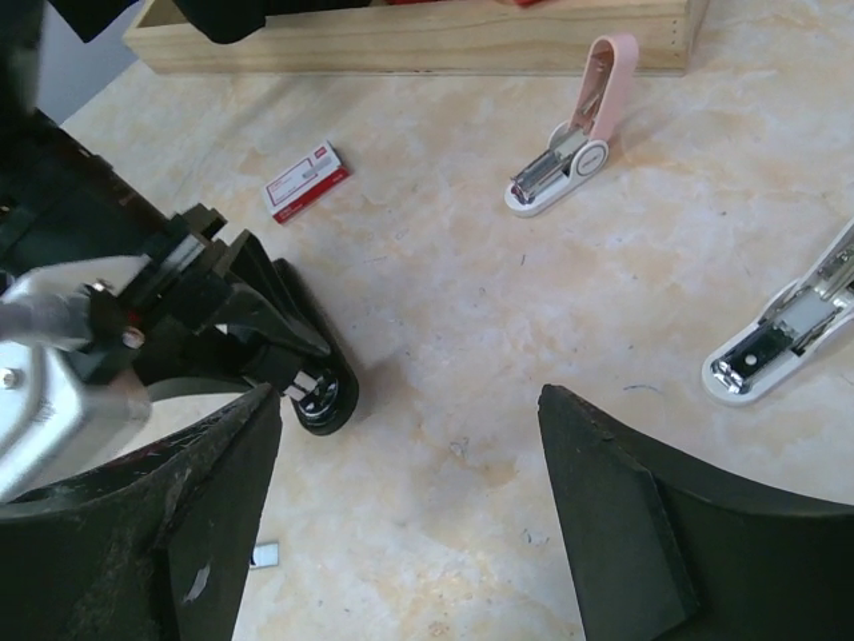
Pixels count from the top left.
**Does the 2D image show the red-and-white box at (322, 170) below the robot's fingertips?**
No.

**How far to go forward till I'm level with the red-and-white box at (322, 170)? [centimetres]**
Something like 27.1 cm.

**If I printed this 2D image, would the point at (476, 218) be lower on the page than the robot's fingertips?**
No.

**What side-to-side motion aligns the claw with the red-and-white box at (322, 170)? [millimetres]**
76 mm left.

